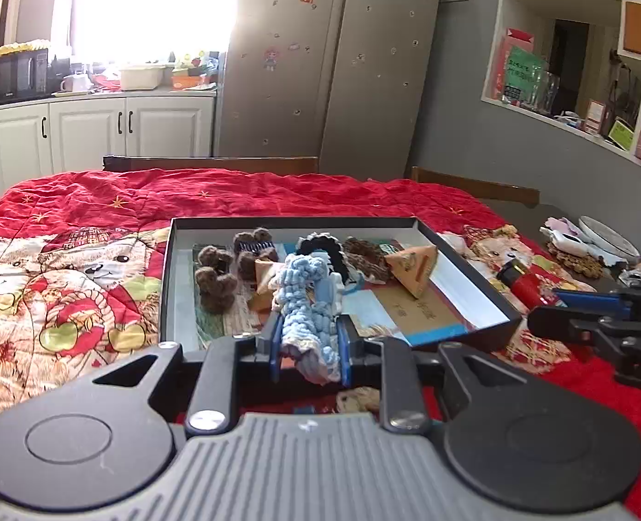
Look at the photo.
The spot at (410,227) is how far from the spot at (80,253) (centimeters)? Looks like 42.4cm.
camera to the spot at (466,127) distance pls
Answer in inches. Roughly 51.4in from the viewpoint.
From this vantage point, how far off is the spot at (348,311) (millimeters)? Its depth is about 325mm.
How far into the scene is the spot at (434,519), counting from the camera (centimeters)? Its depth is about 3.8cm.
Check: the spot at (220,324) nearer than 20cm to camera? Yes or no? no
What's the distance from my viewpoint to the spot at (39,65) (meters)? Approximately 1.056m.
